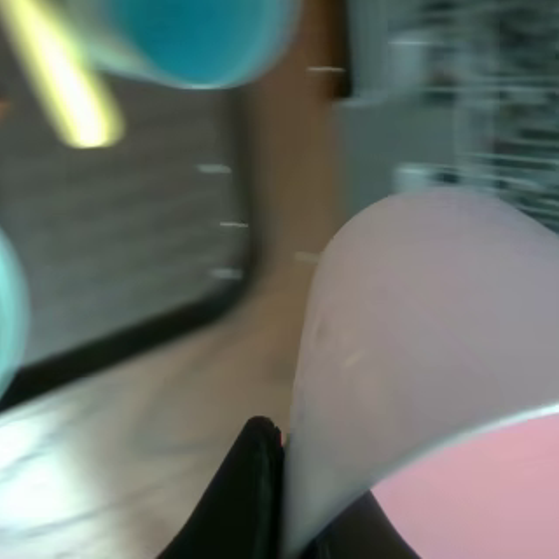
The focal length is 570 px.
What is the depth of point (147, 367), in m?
0.315
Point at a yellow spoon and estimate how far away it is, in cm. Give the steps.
Pixel: (79, 105)
Edge pixels: (14, 47), (64, 21)
Span in the image = sqrt((64 - 14)^2 + (47 - 21)^2) = 56 px
Real span: about 2.4 cm
Distance = focal length * real span / span in the image = 570 * 2.4 / 56 = 24.4 cm
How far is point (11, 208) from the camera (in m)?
0.255
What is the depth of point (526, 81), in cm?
44.6
